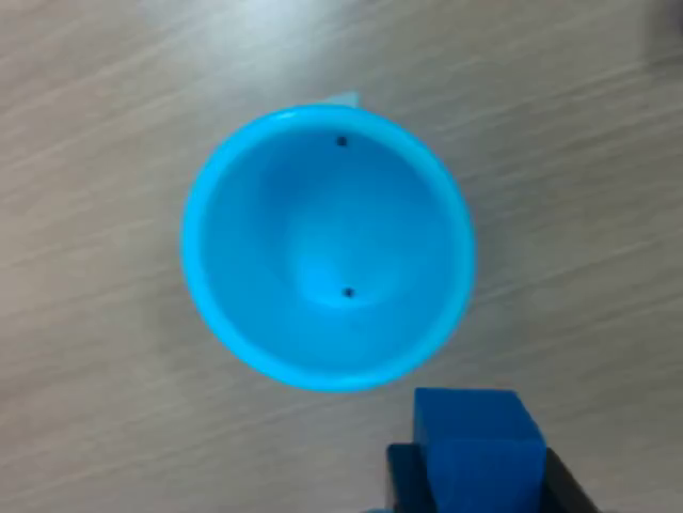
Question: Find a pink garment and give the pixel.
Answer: no pink garment visible

